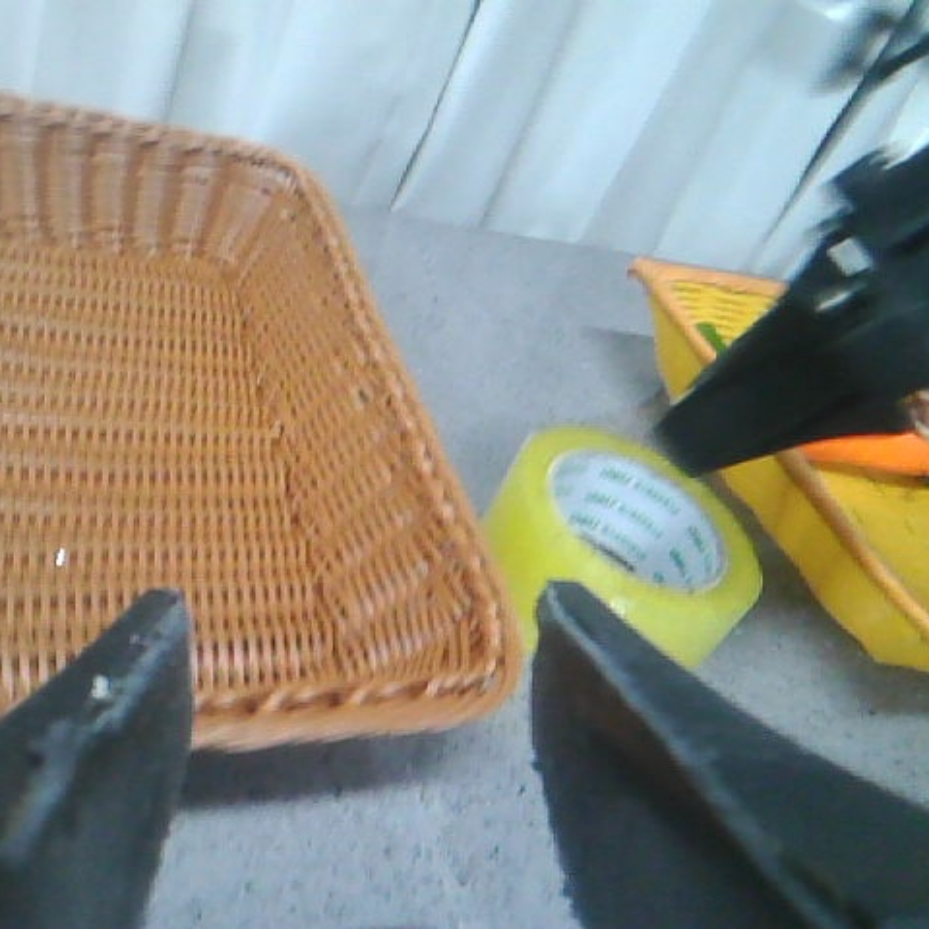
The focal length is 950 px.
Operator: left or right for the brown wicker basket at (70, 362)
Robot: Going by the photo, left.
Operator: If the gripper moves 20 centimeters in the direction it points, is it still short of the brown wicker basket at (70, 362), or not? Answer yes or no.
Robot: Yes
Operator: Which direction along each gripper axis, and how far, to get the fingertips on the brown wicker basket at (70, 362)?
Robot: The gripper should go 4.8 inches left, 1.9 inches down and 11.8 inches forward.
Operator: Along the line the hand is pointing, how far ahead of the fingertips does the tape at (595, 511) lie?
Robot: About 12.0 inches.
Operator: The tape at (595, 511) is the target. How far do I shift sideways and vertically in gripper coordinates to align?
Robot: The in-plane displacement from the gripper axis to the tape at (595, 511) amounts to 4.5 inches right and 4.8 inches down.
